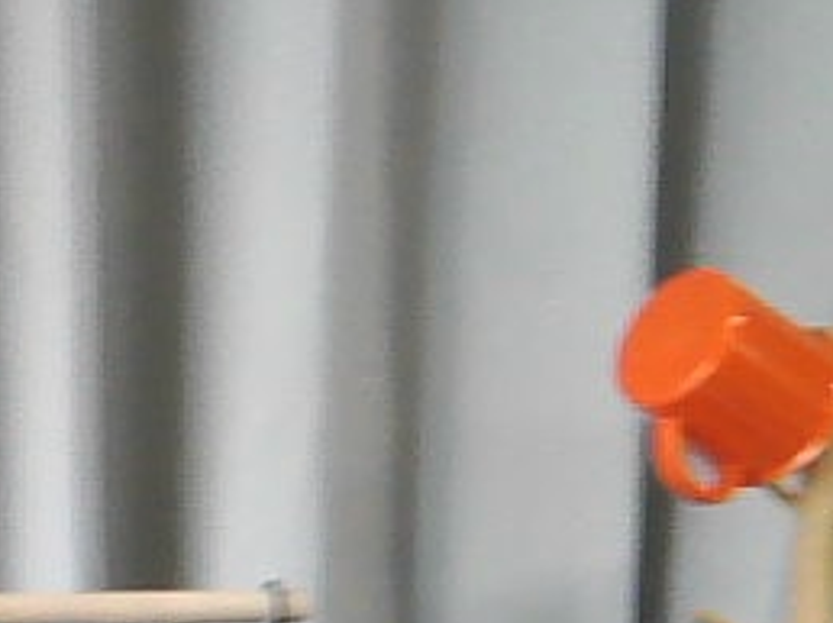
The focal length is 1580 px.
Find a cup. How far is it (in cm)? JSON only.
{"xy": [740, 392], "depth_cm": 64.7}
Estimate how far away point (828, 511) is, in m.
0.661
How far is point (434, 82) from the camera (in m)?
0.775
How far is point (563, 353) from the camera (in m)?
0.791
